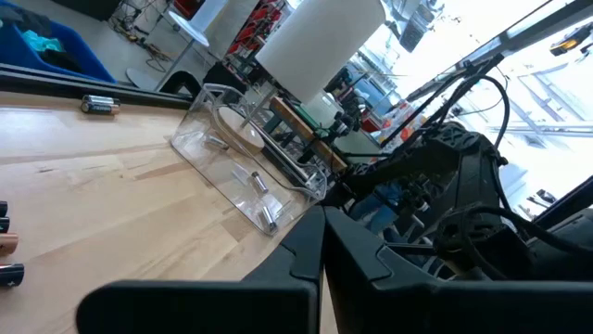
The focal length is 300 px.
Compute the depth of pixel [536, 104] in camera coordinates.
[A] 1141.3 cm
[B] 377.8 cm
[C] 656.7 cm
[B]
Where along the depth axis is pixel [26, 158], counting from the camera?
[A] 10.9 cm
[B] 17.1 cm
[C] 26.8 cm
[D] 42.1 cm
[C]
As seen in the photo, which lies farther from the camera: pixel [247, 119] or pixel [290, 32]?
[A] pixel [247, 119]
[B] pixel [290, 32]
[A]
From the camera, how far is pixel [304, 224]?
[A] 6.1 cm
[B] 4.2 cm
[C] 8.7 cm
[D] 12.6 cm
[C]
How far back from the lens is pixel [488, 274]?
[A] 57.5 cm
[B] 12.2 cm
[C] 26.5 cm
[C]
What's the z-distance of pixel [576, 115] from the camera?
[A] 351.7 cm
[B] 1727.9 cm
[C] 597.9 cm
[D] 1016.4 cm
[A]
